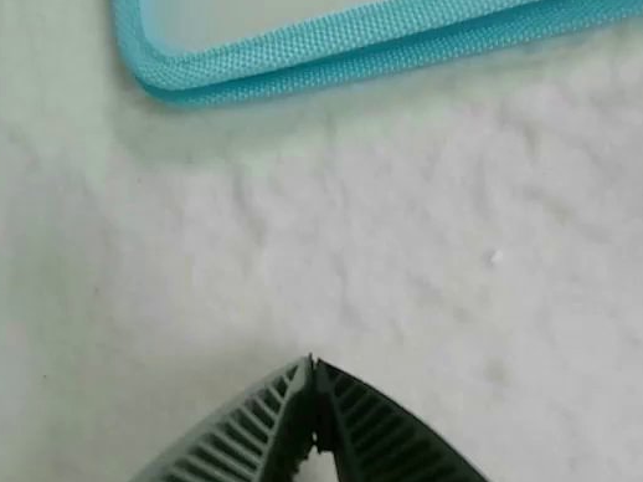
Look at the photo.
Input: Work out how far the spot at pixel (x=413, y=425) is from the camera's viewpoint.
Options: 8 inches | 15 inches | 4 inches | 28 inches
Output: 4 inches
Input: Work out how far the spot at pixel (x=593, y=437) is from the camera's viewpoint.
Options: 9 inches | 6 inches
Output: 6 inches
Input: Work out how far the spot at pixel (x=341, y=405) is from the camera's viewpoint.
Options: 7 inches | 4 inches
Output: 4 inches
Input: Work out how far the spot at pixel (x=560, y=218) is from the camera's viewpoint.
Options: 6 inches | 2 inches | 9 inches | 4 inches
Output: 6 inches
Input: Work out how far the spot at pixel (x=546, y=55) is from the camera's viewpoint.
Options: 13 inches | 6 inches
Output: 6 inches
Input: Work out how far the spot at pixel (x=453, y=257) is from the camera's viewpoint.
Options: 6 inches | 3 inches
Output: 6 inches
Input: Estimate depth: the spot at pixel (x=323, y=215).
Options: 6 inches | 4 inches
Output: 6 inches
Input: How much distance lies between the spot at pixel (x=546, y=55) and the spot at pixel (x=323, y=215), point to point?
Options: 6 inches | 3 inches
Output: 3 inches
